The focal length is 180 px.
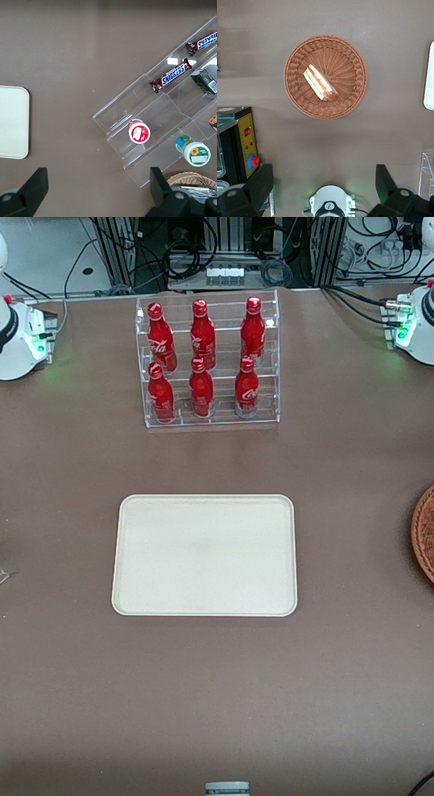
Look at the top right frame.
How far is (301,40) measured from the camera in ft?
2.113

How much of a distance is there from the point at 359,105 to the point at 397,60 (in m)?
0.217

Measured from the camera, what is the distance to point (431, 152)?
0.703 meters

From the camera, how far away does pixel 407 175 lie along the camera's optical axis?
0.734 metres

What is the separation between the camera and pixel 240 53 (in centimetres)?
67.2

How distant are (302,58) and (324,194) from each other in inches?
21.51

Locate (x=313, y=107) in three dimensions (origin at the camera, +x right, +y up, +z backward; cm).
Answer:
(-4.2, 0.4, -67.1)

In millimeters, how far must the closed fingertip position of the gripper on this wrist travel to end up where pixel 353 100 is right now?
490

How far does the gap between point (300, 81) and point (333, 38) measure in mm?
198

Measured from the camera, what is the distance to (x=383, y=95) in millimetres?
665

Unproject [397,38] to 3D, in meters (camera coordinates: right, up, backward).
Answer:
(0.261, 0.253, -0.617)

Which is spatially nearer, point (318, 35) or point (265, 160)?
point (318, 35)

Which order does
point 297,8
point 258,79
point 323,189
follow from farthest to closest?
point 323,189 > point 258,79 > point 297,8

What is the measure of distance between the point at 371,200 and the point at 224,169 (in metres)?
0.616

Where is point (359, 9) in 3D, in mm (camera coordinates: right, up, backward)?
(120, 345, -606)

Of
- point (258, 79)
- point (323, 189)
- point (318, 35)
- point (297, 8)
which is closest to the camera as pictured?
point (318, 35)

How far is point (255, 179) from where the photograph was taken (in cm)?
12.4

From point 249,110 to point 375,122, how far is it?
0.496m

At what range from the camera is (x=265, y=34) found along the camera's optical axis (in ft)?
2.133

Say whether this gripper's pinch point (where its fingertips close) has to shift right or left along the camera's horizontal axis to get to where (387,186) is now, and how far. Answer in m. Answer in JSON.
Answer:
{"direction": "right", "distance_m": 0.040}

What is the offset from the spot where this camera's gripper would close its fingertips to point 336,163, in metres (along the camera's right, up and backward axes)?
(0.048, -0.178, -0.581)

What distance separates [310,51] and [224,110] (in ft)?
1.218

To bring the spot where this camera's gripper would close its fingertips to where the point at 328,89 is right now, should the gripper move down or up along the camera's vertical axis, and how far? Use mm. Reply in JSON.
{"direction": "up", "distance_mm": 113}

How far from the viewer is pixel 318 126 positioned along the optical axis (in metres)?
0.714

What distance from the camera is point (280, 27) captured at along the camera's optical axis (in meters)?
0.640

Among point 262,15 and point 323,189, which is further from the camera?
point 323,189

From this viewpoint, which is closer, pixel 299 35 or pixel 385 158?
pixel 299 35
